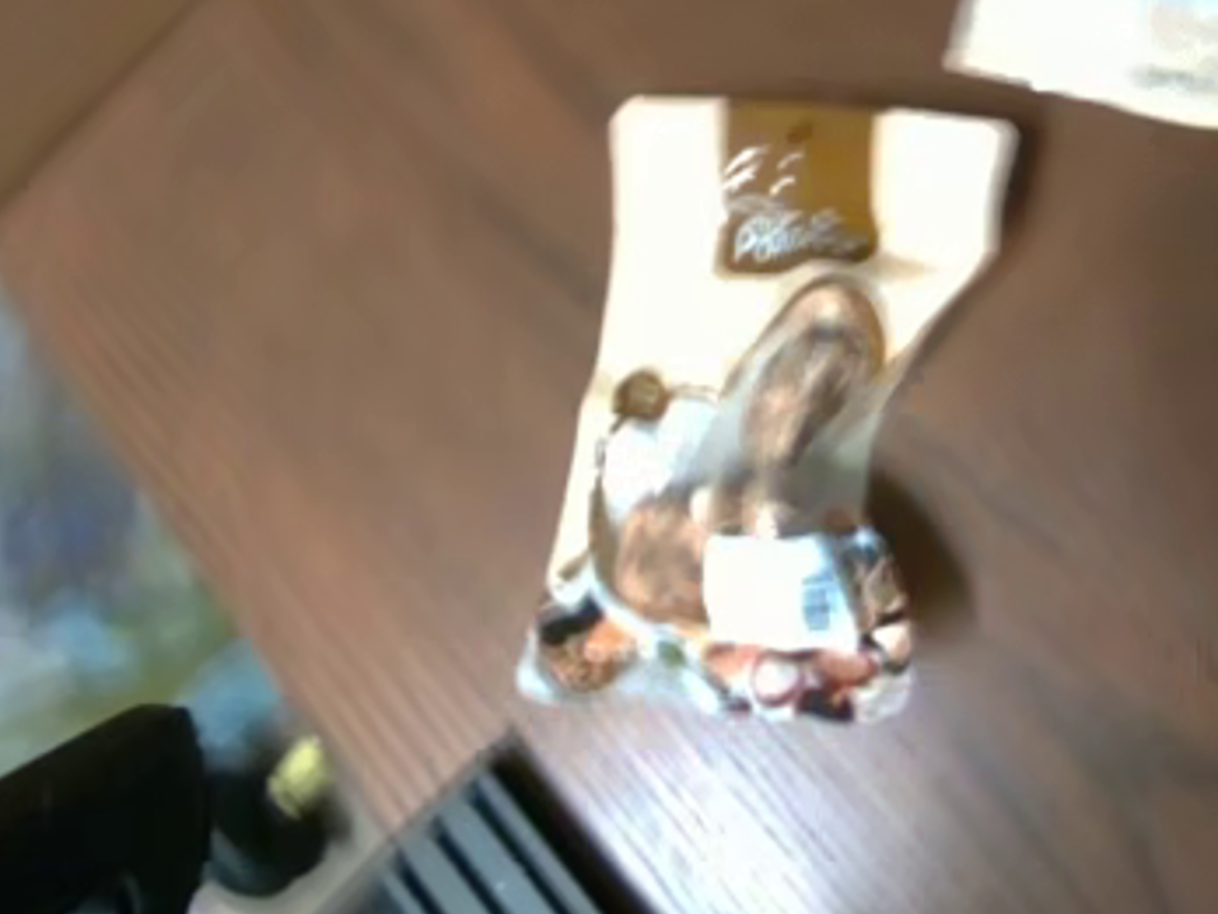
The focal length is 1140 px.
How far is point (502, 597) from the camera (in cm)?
45.0
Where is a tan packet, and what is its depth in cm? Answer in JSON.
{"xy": [806, 211], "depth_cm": 41.9}
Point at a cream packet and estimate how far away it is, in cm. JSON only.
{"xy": [1170, 1], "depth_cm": 37.4}
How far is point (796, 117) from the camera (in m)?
0.416
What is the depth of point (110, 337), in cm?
51.1
